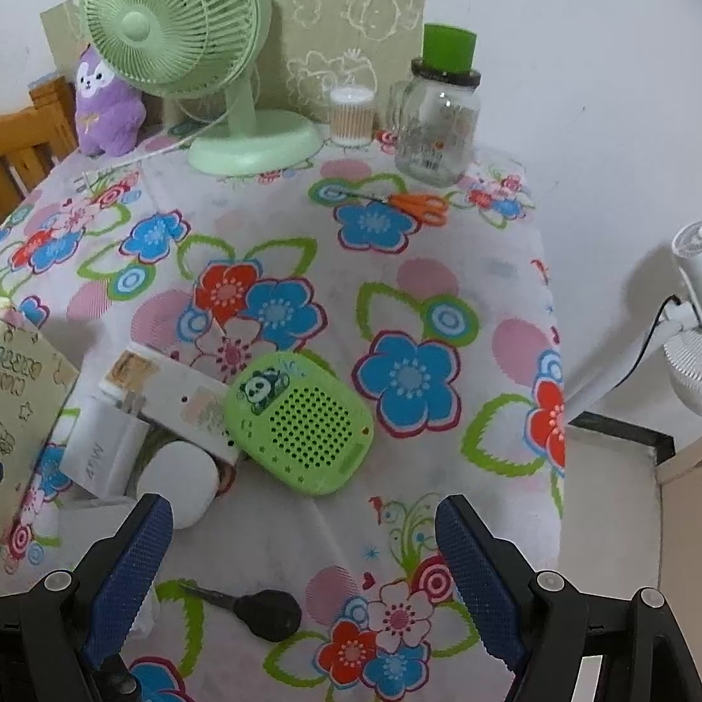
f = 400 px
(1) If I want to set a napkin beside the speaker on the side away from the purple plush, which side of the speaker is that in the image, left or right?
Solution: Right
(2) If this picture were projected onto a screen, which side would the purple plush be on for the audience in front: left or right?
Solution: Left
(3) For a loop over y counting up from 0 in top-left-origin pixel coordinates, which is reached first, the speaker or the black-handled key located at (255, 611)?
Solution: The speaker
